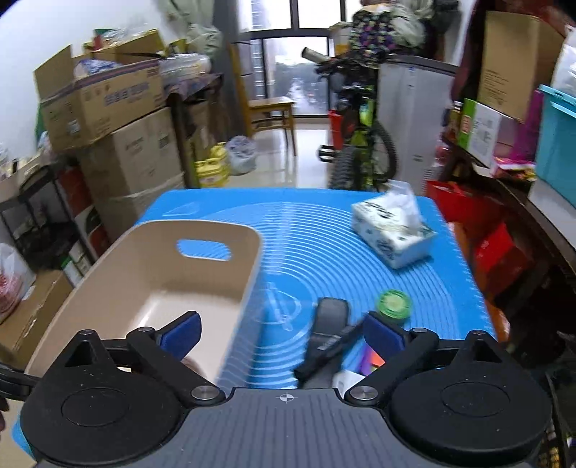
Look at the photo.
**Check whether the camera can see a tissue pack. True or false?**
True.

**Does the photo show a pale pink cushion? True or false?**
False.

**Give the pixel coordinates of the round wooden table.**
I can't spot any round wooden table.

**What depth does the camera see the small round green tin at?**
Around 13.1 in.

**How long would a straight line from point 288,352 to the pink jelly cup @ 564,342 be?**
The camera can't see the pink jelly cup from here.

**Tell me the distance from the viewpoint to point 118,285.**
About 12.1 in from the camera.

